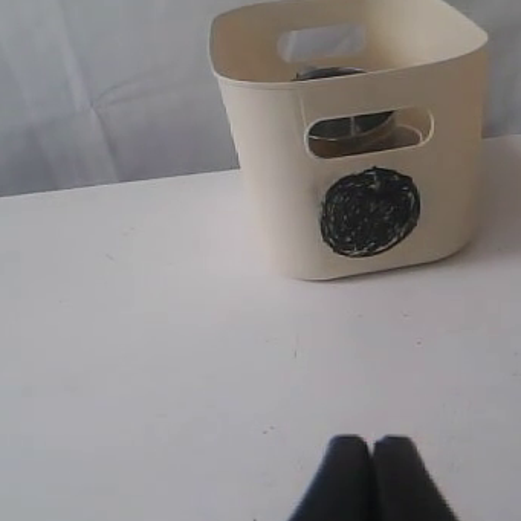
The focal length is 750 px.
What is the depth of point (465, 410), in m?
0.40
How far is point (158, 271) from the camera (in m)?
0.56
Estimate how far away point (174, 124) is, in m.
0.76
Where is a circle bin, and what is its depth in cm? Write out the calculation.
Position in the image: (355, 208)
Edge pixels: (236, 149), (481, 113)
Size in pixels = √((481 − 236)² + (149 − 113)²) = 248 px
Actual size ≈ 15.8 cm
Depth = focal length × actual size ÷ size in pixels = 750 × 15.8 ÷ 248 = 47.8 cm
